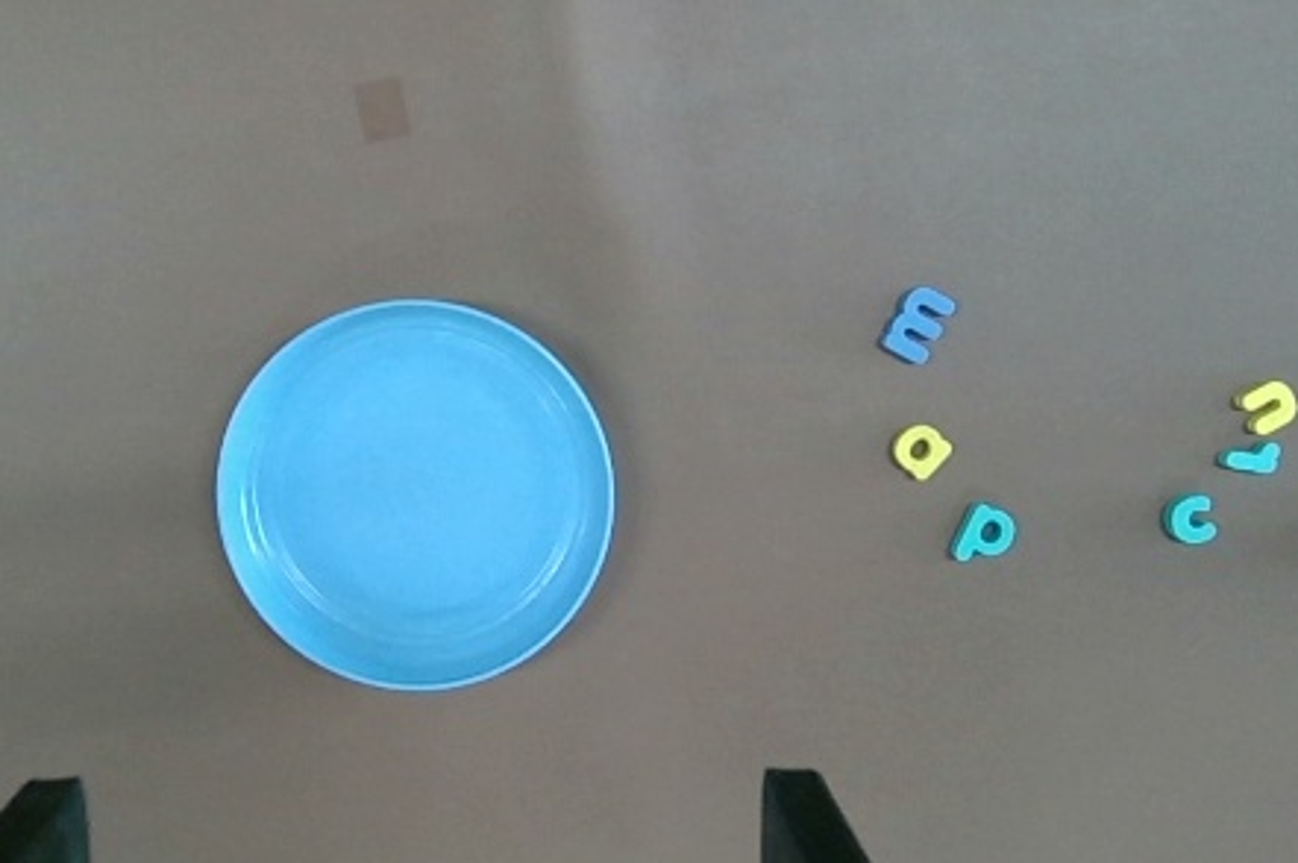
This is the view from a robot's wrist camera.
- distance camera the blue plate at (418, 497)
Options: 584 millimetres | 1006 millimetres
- 584 millimetres
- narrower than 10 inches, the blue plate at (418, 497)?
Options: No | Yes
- Yes
